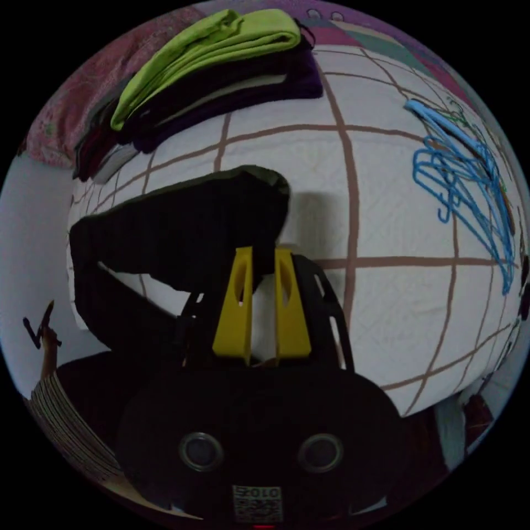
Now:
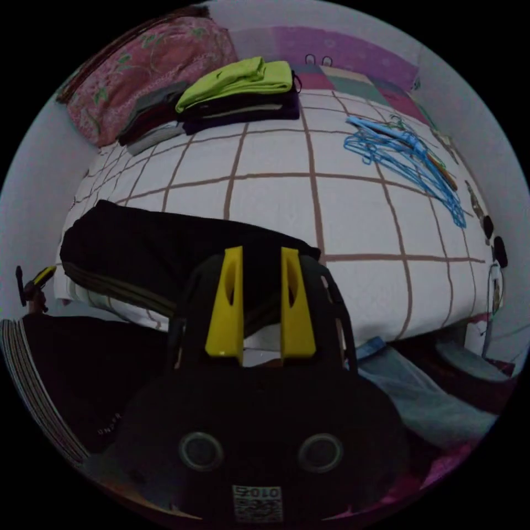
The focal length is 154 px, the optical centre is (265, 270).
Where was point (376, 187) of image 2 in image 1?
[443, 278]
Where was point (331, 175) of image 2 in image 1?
[384, 263]
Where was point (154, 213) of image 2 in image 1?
[137, 301]
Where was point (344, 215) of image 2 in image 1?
[380, 343]
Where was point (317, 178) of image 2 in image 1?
[359, 273]
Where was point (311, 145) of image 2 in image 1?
[353, 173]
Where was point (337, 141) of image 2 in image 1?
[400, 160]
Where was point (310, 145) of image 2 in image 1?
[352, 174]
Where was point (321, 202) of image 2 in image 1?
[353, 326]
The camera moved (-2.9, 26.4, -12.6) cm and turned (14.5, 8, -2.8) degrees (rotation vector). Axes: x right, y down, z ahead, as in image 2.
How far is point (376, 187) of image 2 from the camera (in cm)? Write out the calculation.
Same point in image 1: (443, 278)
Lens distortion: too large to triangulate
Depth by eye: about 28.7 cm
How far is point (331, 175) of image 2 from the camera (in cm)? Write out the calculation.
Same point in image 1: (384, 263)
Lens distortion: too large to triangulate
Depth by eye: about 30.4 cm
